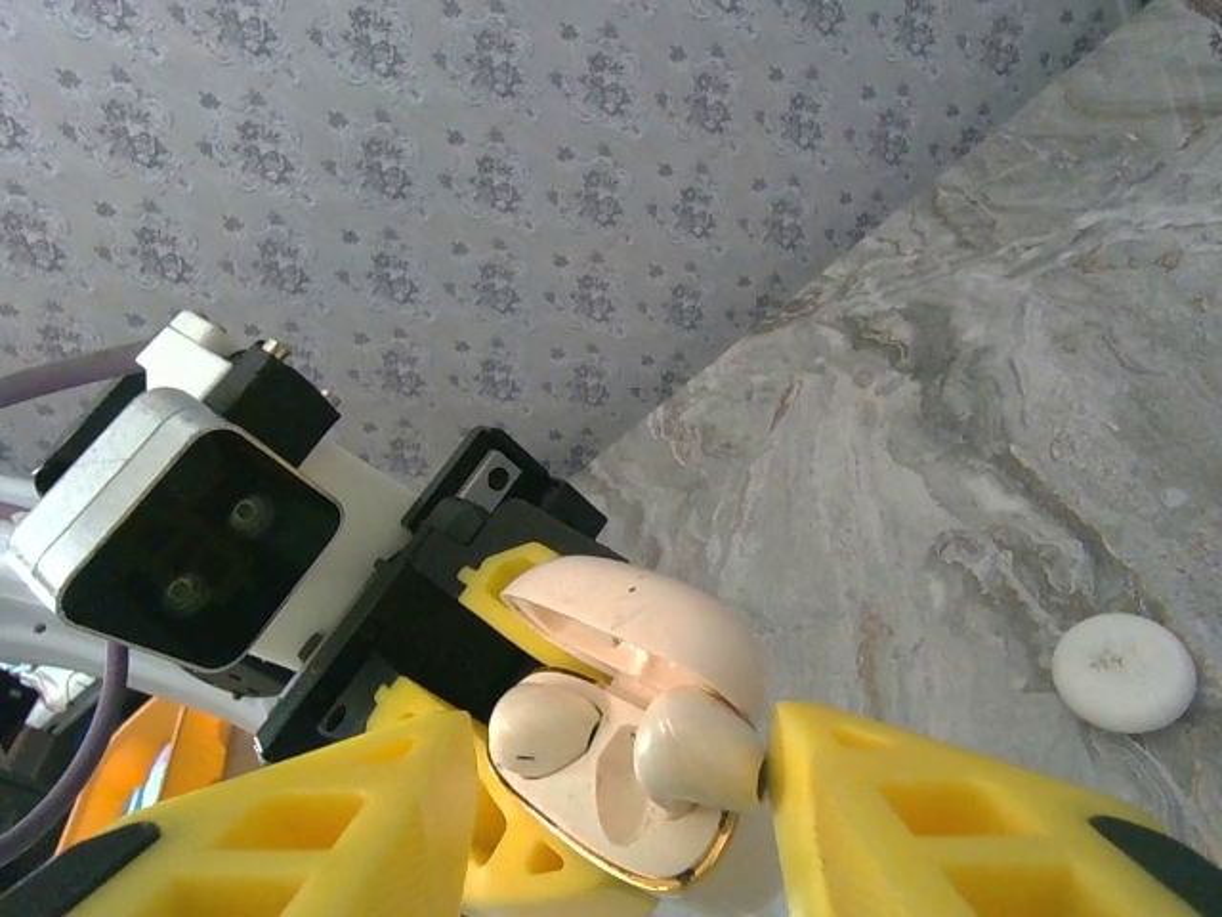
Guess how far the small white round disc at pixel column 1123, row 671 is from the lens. Depth: 29.7 cm.
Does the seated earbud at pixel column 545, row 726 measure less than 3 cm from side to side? yes
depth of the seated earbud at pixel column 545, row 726 It's roughly 11.3 cm from the lens.
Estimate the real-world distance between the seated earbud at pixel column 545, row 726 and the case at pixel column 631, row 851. ~2.1 cm
